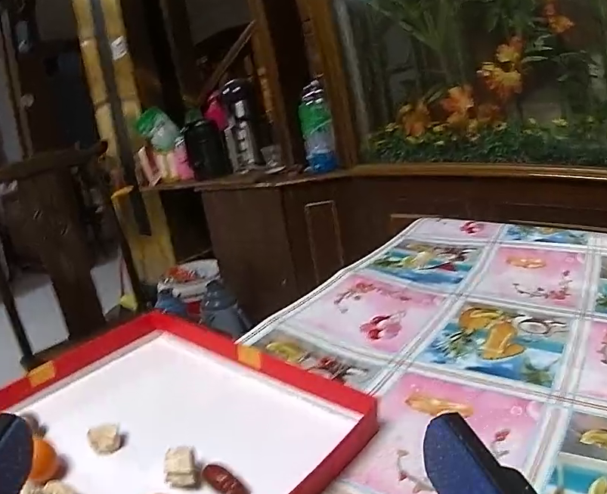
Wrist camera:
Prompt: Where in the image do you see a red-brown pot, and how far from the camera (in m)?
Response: no red-brown pot visible

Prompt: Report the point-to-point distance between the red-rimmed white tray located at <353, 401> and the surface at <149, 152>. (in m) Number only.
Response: 1.933

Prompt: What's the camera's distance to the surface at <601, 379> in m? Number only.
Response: 0.307

